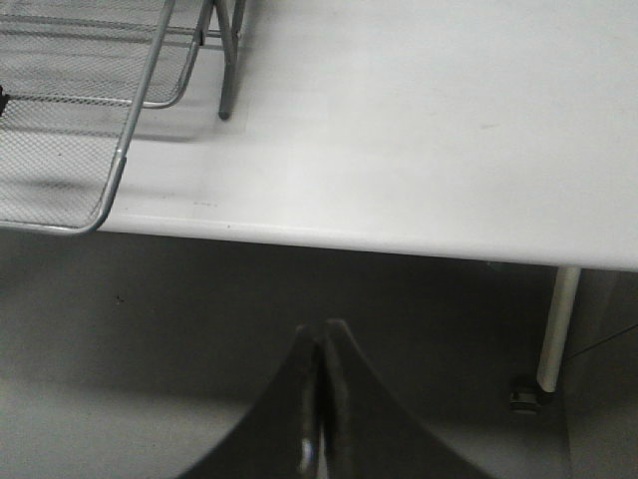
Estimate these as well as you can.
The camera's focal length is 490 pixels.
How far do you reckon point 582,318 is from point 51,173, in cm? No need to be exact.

approx. 83 cm

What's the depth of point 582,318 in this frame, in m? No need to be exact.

approx. 0.85 m

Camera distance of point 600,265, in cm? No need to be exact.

approx. 40 cm

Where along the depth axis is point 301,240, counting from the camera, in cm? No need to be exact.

approx. 41 cm

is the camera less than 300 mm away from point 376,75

no

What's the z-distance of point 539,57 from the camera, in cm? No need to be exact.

approx. 48 cm

